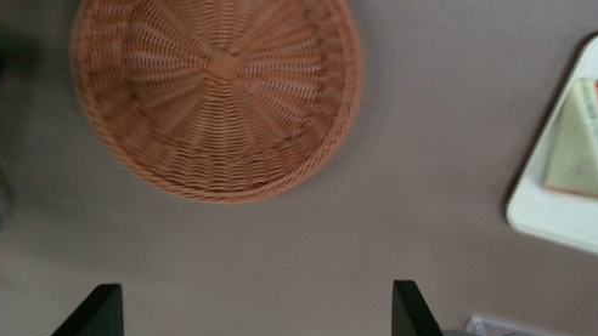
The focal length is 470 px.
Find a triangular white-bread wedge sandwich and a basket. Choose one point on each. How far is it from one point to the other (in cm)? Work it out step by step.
Triangular white-bread wedge sandwich: pixel (590, 164), depth ~ 52.2 cm
Basket: pixel (216, 53), depth ~ 50.5 cm
Gap in the image plane ~ 42.8 cm
Depth gap = 52.2 - 50.5 = 1.7 cm
Straight-line distance = sqrt(gap in the image plane**2 + depth gap**2) = sqrt(42.8**2 + 1.7**2) = 42.8 cm
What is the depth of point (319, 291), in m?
0.601
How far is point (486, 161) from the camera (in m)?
0.565
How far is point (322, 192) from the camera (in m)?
0.566
